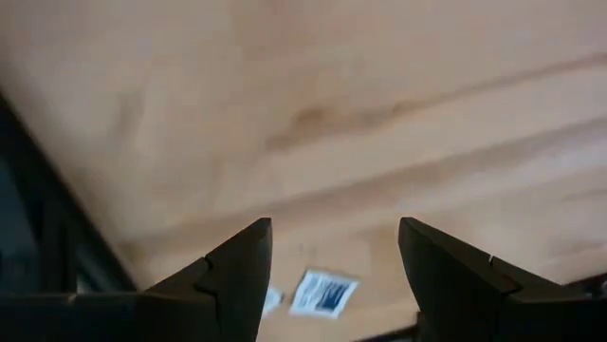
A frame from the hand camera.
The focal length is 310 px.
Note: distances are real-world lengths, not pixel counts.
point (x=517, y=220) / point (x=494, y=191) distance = 2 inches
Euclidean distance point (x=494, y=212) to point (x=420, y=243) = 8 inches
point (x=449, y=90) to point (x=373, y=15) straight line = 3 inches
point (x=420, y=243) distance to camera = 3 inches
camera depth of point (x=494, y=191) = 9 inches
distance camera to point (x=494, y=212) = 10 inches
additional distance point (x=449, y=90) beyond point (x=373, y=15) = 1 inch
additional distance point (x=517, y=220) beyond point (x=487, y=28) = 3 inches
